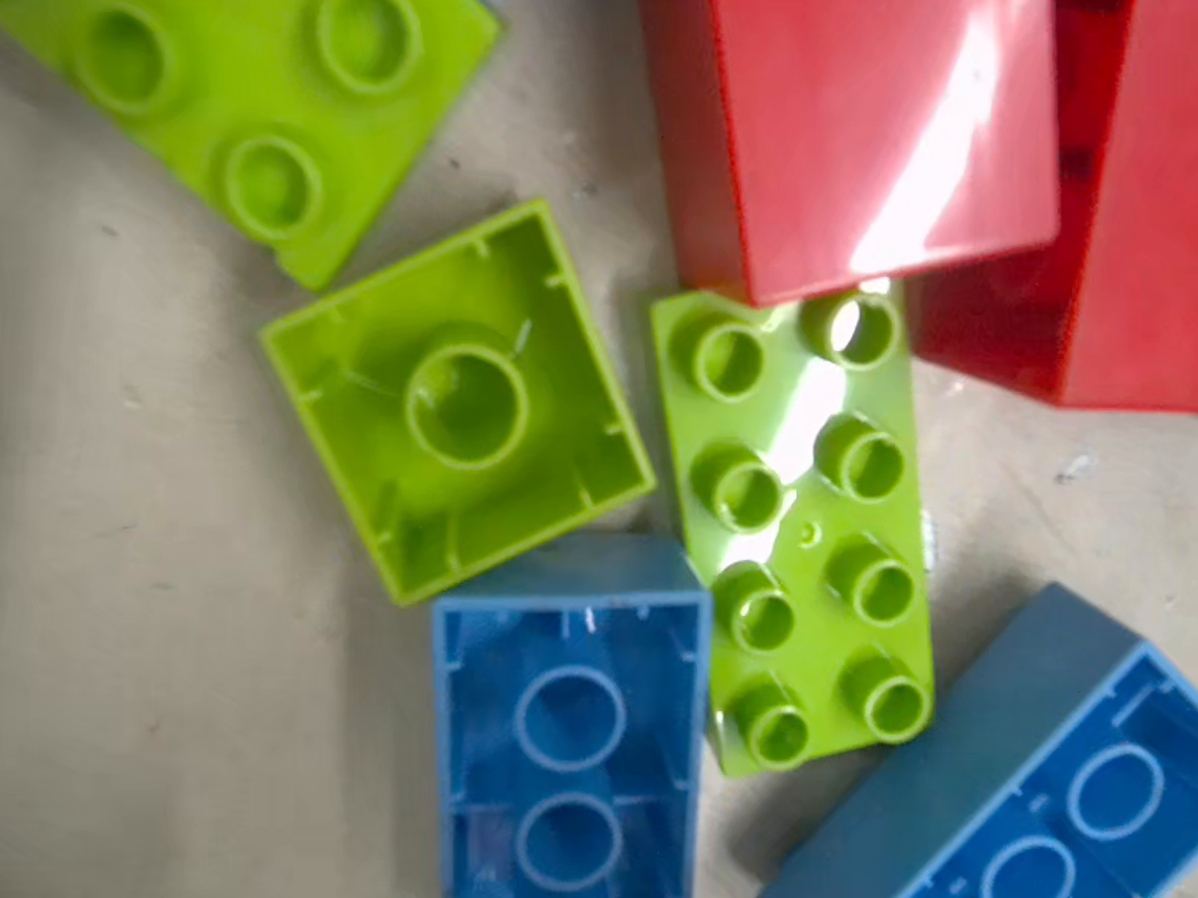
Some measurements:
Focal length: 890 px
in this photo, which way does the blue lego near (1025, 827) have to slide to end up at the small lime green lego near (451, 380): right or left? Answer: Left.
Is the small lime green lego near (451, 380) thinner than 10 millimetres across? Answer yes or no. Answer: No.
